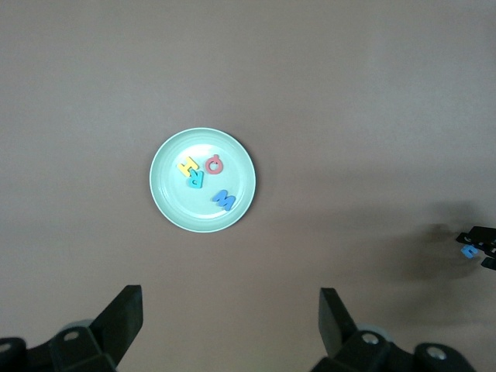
Q: For the mint green plate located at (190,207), what's the left/right correction for the gripper in cm? Answer in JSON. Use signs: + is right.
A: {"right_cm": -10.9}
Q: How much farther forward along the approach axis is the mint green plate than the fingertips in cm? Answer in JSON.
A: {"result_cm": 42.9}
